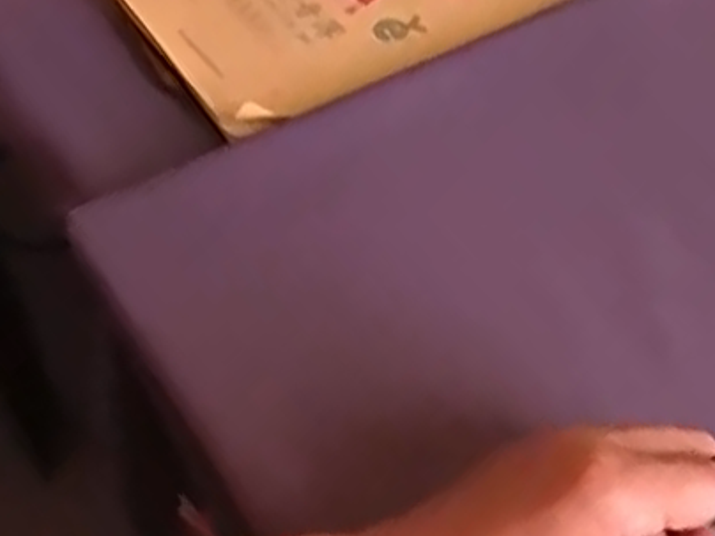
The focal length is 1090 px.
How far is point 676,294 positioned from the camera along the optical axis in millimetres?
460

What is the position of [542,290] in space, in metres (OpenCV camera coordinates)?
(0.078, 0.010, 0.463)

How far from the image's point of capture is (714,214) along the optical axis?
0.482 m

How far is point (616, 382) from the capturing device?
1.436ft

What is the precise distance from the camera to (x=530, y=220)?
0.478m

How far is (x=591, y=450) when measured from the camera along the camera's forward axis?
310 mm

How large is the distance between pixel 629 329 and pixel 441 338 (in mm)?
77

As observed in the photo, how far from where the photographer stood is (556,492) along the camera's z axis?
30.8cm

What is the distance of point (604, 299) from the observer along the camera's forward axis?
18.08 inches

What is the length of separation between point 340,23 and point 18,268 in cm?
49.9

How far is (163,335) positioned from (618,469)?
21.0 cm

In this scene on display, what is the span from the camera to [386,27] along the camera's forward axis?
56.8cm

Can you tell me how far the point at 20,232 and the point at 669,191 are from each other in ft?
2.022

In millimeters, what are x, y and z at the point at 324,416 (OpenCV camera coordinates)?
(-14, 61, 450)

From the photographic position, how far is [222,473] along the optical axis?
446 millimetres

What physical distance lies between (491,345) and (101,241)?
0.167 metres

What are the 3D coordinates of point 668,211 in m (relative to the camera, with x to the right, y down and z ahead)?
(0.136, -0.025, 0.482)
